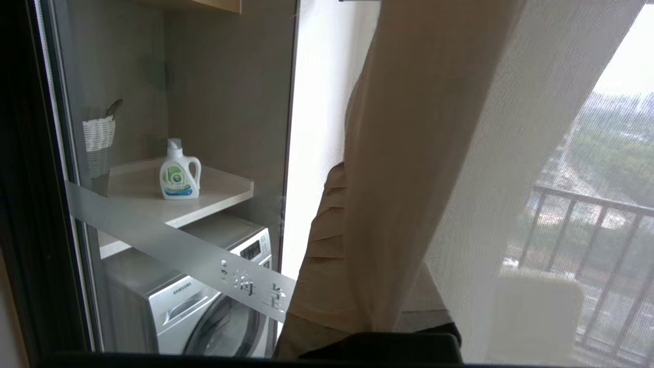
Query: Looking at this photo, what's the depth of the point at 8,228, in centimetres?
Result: That's 58.1 cm.
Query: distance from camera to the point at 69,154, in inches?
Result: Depth: 21.5 in.
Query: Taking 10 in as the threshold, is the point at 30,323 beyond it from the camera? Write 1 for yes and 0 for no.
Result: 1
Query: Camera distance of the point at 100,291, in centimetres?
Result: The depth is 66.0 cm.
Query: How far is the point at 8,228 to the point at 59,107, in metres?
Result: Approximately 0.250 m.
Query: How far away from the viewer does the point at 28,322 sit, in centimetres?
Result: Maybe 63.9 cm.
